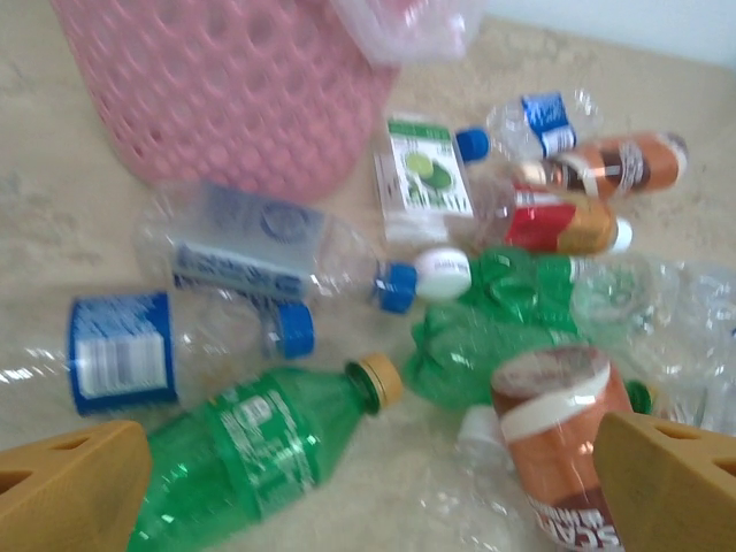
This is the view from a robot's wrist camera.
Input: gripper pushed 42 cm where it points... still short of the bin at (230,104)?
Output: no
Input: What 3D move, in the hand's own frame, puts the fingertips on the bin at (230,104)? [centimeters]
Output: left: 7 cm / up: 5 cm / forward: 17 cm
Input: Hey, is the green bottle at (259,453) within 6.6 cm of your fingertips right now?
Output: no
